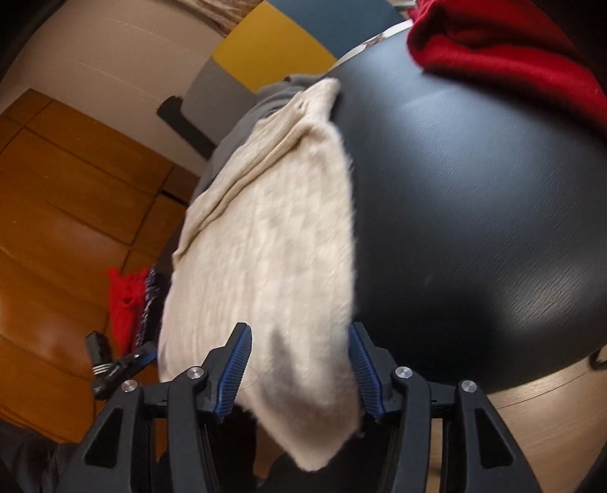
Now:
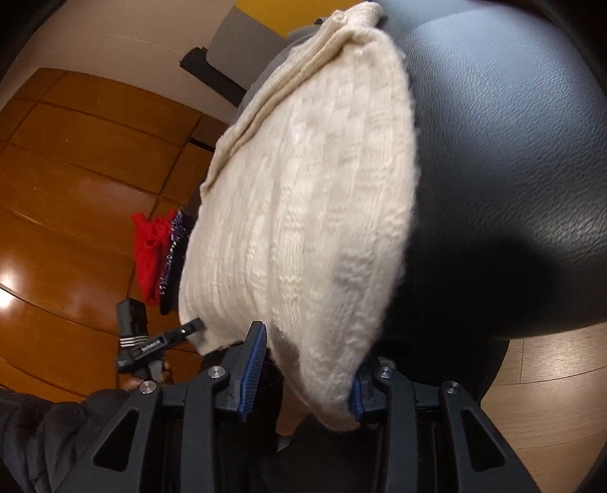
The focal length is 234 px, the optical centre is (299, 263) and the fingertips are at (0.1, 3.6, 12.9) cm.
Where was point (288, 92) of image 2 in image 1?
[253, 178]
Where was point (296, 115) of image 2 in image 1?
[260, 209]
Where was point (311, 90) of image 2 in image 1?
[272, 182]
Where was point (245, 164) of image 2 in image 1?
[216, 244]
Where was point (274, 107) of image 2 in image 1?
[240, 190]
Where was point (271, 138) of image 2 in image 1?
[239, 226]
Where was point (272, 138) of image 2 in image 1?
[240, 226]
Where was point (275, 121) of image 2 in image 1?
[242, 206]
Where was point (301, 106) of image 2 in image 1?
[263, 199]
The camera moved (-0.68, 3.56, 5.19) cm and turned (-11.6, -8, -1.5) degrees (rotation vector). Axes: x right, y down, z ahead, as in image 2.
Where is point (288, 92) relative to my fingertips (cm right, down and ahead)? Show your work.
In image 1: (253, 178)
Lens distortion: too large to triangulate
Depth: about 22.3 cm
Right of the camera: about -1.3 cm
Down from the camera: about -20.2 cm
From the fingertips = (right, down, depth) - fingertips = (-1.3, -20.2, 22.3) - (0.1, 3.6, 12.9) = (-1.4, -23.8, 9.4) cm
Would the fingertips close on that exact spot? no
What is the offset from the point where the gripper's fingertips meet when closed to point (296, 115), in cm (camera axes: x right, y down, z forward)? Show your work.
In image 1: (260, 209)
Lens distortion: too large to triangulate
Depth: about 19.3 cm
Right of the camera: about -0.3 cm
Down from the camera: about -14.2 cm
From the fingertips = (right, down, depth) - fingertips = (-0.3, -14.2, 19.3) - (0.1, 3.6, 12.9) = (-0.4, -17.8, 6.4) cm
Would the fingertips close on that exact spot? no
